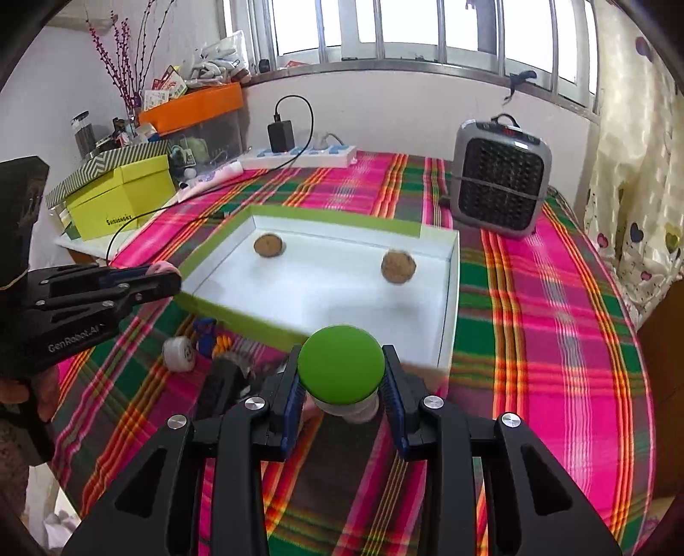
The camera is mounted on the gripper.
Length of the straight line joining the surface at (499, 385) and the surface at (404, 79)? Round it.
Answer:
~60 cm.
From where this photo was taken, how far away is the surface at (499, 385)? Round it.
Answer:
~16 cm.
distance camera the surface at (345, 123)
Round it.
Answer:
~55 cm.
